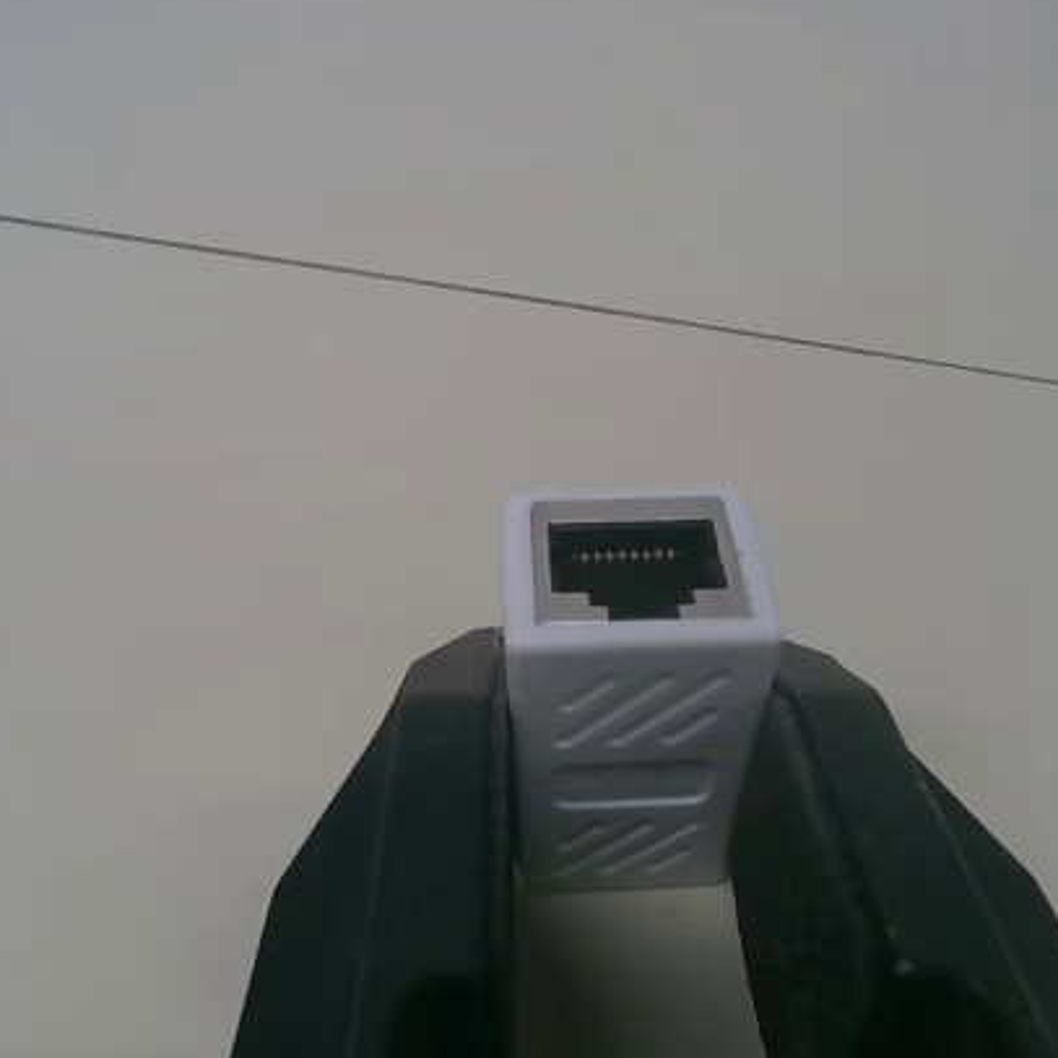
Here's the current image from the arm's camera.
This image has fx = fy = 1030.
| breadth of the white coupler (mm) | 20 |
